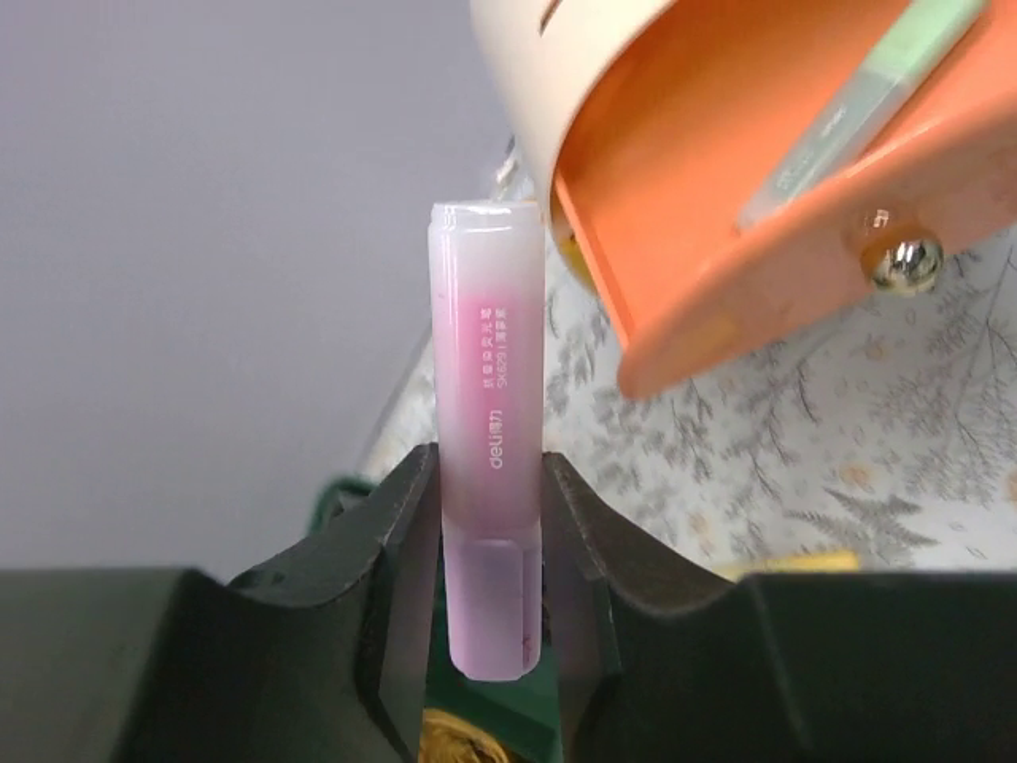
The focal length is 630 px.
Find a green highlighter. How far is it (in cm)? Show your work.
Pixel: (930, 27)
Edges: (838, 92), (880, 129)
Apparent size = √((880 − 838)² + (129 − 92)²) = 56 px
True size ≈ 2.1 cm
Depth = focal length × true size ÷ apparent size = 630 × 2.1 ÷ 56 = 23.6 cm
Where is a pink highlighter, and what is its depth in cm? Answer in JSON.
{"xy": [485, 245], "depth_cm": 13.1}
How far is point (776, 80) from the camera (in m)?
0.270
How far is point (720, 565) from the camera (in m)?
0.390
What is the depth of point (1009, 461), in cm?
33.0
